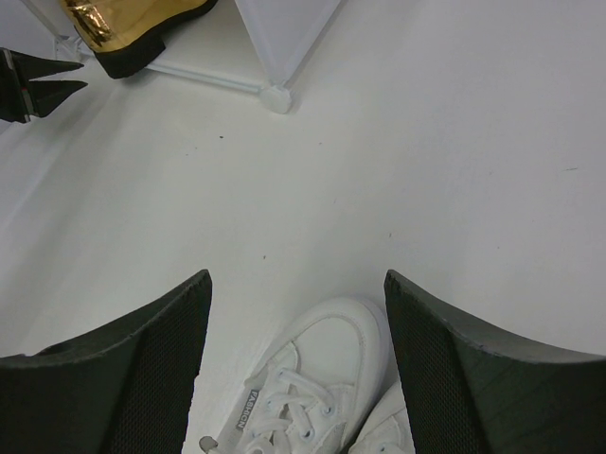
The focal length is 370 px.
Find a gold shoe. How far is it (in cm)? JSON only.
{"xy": [123, 30], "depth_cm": 48.5}
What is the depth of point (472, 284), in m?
0.30
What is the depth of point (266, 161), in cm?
40.8
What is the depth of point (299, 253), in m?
0.35
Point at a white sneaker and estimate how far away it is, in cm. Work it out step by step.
Pixel: (308, 396)
Edges: (262, 357), (358, 428)
Size in pixels = √((358 - 262)² + (428 - 357)²) = 119 px
Real size ≈ 8.2 cm
Depth = focal length × real size / size in pixels = 370 × 8.2 / 119 = 25.5 cm
